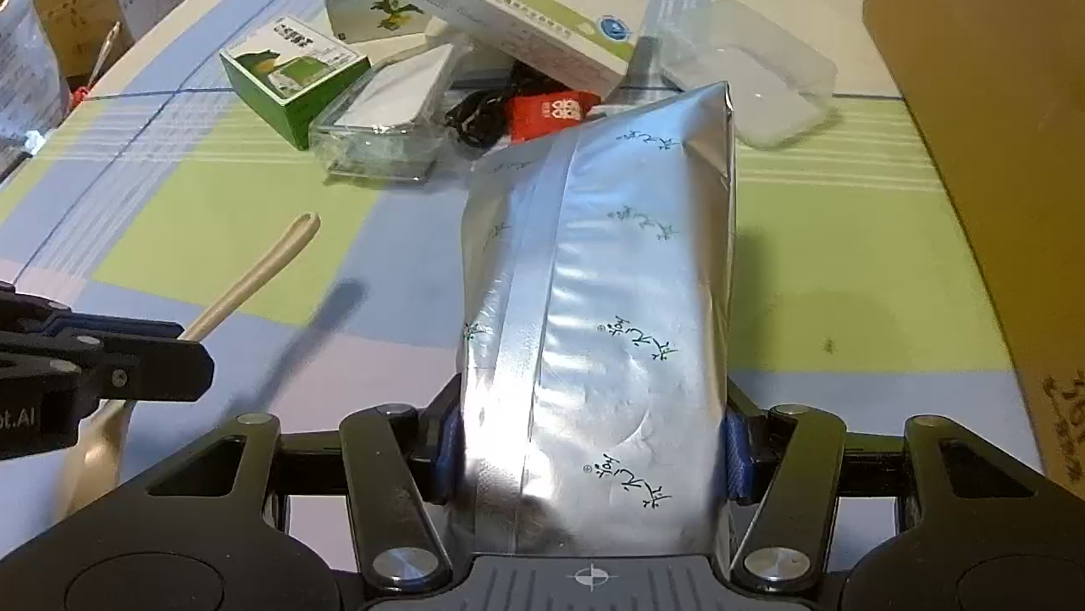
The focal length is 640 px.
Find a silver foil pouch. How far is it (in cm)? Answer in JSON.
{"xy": [599, 229], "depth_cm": 13.5}
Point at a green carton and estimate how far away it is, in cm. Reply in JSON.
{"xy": [284, 69], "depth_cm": 32.0}
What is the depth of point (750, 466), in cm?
9.8
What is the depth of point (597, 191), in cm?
14.1
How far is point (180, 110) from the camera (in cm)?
36.1
